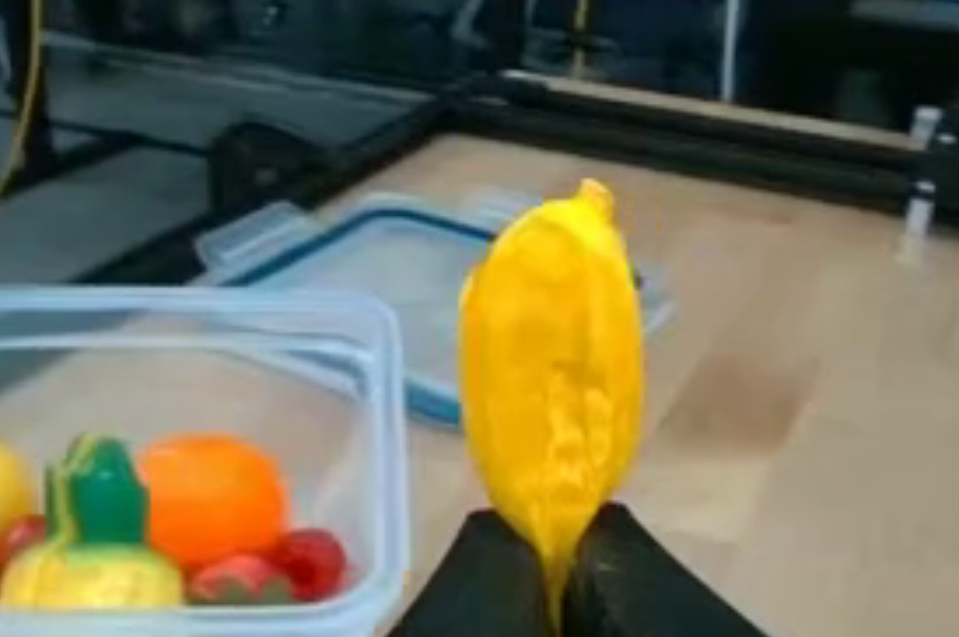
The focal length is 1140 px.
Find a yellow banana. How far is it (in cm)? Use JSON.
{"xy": [551, 306], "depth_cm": 9.4}
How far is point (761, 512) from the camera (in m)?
0.399
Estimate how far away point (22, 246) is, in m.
2.633
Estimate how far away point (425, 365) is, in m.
0.472
